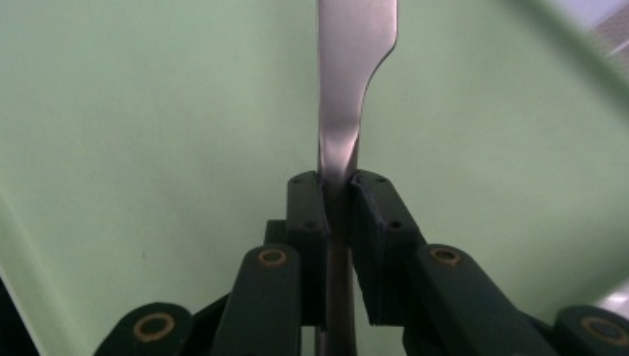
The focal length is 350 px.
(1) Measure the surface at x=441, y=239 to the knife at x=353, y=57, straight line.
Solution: approx. 9.0 centimetres
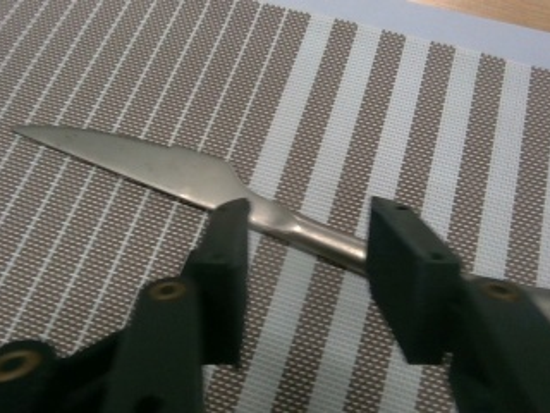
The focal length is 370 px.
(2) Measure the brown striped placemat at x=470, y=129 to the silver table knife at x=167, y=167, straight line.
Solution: approx. 12.6 centimetres
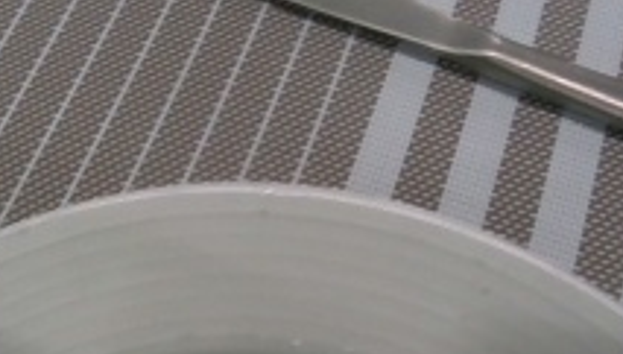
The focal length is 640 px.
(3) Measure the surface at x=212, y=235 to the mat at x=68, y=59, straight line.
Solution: approx. 8.0 centimetres
